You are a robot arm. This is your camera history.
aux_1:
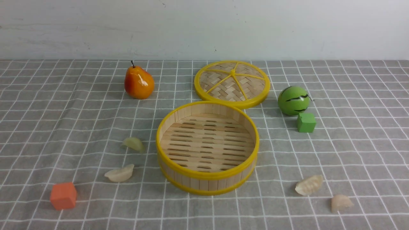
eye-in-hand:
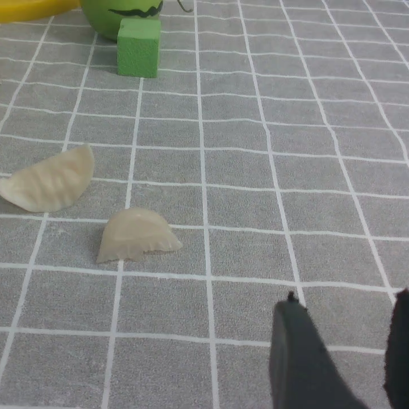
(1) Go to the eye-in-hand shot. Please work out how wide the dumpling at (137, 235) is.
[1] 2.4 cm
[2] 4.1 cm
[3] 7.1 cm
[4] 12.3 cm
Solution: 2
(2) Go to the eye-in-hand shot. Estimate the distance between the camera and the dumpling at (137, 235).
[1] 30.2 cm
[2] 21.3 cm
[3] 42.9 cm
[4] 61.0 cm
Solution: 1
